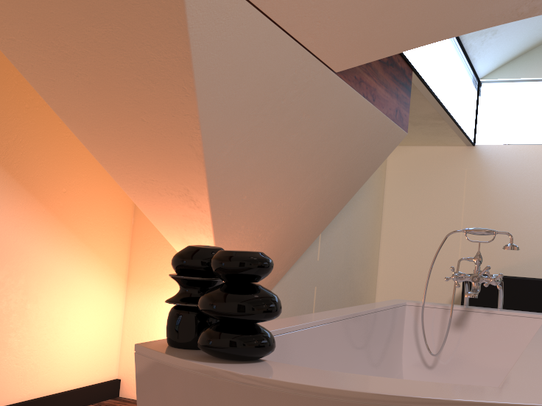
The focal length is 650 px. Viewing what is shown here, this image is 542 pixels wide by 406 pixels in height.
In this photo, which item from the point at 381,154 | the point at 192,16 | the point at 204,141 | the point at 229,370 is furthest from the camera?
the point at 381,154

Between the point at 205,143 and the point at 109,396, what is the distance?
1.87 metres

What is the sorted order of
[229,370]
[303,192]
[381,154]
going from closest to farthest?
[229,370] → [303,192] → [381,154]

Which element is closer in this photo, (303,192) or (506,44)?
(303,192)

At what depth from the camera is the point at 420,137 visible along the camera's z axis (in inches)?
221

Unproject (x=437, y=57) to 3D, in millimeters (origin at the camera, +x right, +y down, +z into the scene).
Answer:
(1135, -989, 4423)

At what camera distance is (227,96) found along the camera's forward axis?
213 centimetres

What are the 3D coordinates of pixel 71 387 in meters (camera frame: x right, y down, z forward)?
(-0.99, 0.91, 3.25)

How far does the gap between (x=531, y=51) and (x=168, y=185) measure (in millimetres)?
4385

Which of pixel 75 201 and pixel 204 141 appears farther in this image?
pixel 75 201

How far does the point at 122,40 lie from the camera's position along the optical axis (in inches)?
74.8

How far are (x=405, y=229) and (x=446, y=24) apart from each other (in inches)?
143

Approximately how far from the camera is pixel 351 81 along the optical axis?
2.72 m

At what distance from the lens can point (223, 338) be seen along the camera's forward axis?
1153mm

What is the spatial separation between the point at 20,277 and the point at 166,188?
34.5 inches

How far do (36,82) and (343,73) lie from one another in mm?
1148

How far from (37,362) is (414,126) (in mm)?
3352

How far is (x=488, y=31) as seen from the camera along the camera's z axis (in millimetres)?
4990

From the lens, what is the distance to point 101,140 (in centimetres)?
239

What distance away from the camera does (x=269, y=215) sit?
9.99 feet

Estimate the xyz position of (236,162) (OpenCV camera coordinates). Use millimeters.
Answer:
(-128, -153, 2471)

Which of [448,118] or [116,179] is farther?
[448,118]

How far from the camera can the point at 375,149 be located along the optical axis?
3.42 meters
